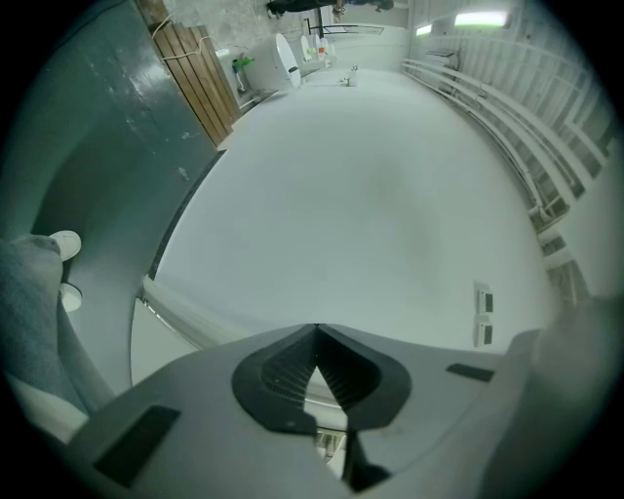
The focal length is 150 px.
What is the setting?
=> An indoor room, possibly a workshop
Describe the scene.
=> A fisheye view, turned on its side, shows a gripper with dark ribbed fingers in front of a large, plain white wall. To the left is a grey-green floor with someone's legs and white shoes, and brown planks lie further along. Lit ceiling lights and white pipes or rails run along the right side.
How far back from the lens is the white wall @ column 371, row 194? (in m)
=> around 0.574 m
depth of point column 248, row 121 relative to point column 289, row 213, how much more
(in m)
=> around 0.482 m
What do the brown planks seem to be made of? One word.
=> Wood
Which is nearer in depth, point column 307, row 246 or point column 339, row 185?
=> point column 307, row 246
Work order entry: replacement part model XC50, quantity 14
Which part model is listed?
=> The part model listed is XC50.
